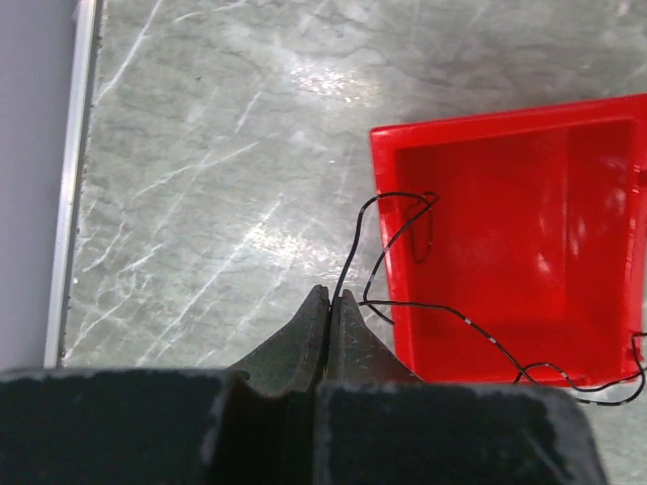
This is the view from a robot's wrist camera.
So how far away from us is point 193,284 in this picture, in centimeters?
32.2 cm

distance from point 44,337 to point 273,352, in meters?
0.386 m

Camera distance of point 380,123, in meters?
0.262 m

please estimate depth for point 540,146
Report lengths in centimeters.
24.8 cm

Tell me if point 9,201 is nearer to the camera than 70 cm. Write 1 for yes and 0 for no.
1

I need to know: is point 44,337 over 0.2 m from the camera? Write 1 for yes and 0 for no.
1

